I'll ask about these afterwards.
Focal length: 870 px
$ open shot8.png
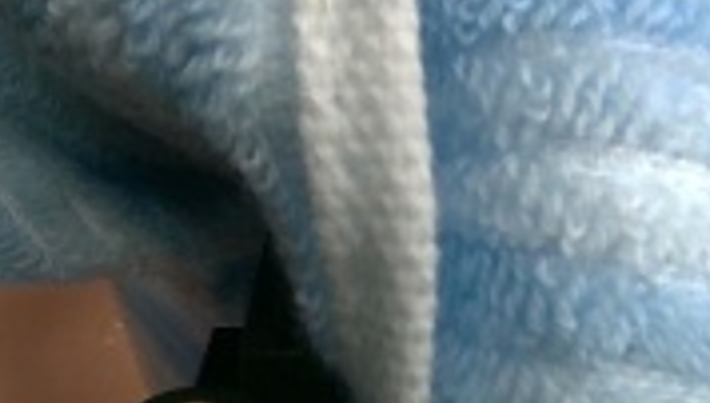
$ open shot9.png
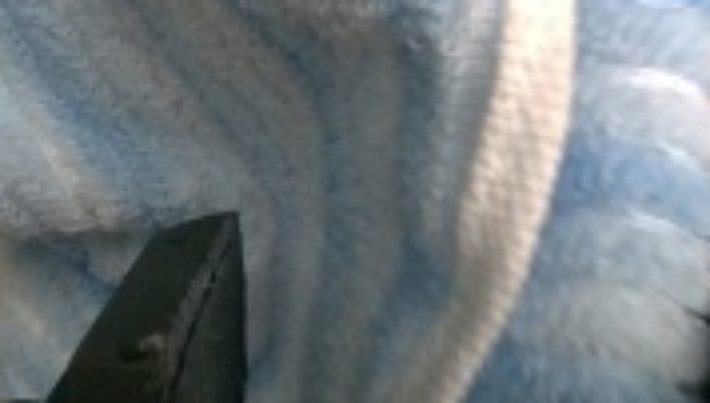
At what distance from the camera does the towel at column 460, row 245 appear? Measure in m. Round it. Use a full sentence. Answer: The distance from the camera to the towel at column 460, row 245 is 0.08 metres.
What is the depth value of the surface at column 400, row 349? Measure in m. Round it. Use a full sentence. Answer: The range from the camera to the surface at column 400, row 349 is 0.08 metres.
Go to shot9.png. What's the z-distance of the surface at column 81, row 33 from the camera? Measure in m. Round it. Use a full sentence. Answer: From the lens, the surface at column 81, row 33 is about 0.10 metres away.
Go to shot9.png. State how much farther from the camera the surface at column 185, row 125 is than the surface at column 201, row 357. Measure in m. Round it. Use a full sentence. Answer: How much farther the surface at column 185, row 125 is than the surface at column 201, row 357 from the camera: 0.02 metres.
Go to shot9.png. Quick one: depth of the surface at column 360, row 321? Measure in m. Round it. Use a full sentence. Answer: The surface at column 360, row 321 sits 0.09 metres from the camera.
